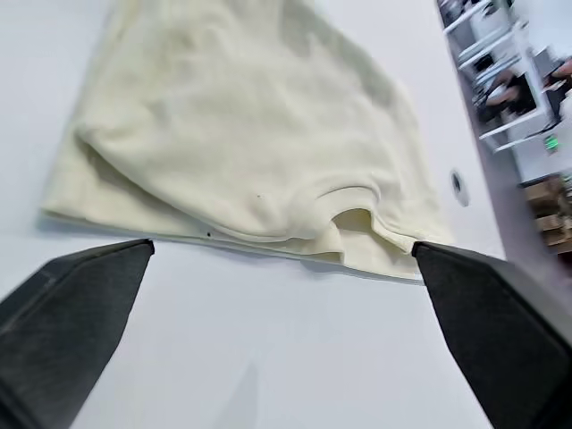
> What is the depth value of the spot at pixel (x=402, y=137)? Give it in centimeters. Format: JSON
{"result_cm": 34.5}
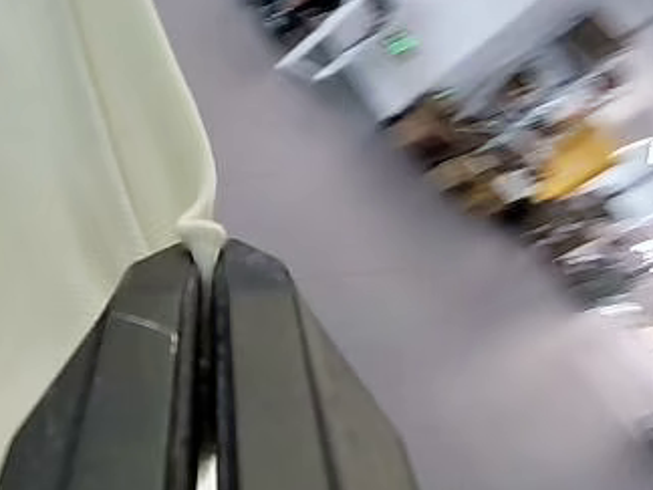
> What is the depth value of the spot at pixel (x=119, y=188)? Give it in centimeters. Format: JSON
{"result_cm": 9.9}
